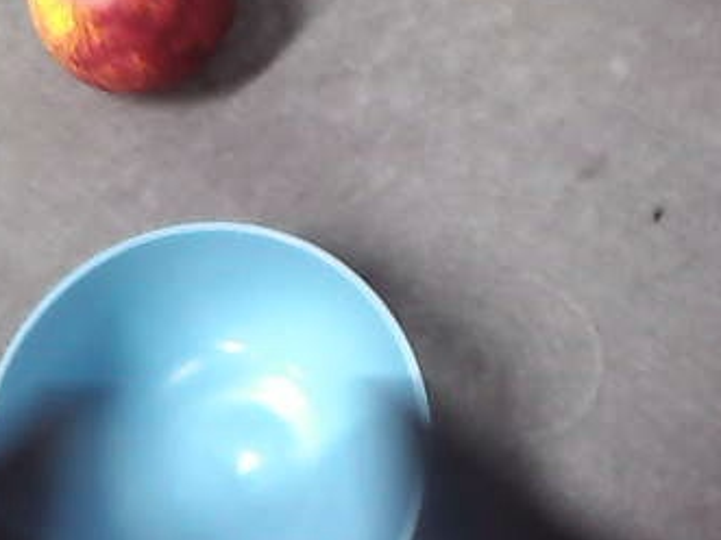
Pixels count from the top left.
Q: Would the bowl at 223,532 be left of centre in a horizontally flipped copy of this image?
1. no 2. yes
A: 1.
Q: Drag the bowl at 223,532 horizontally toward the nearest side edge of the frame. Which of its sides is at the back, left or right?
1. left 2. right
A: 2.
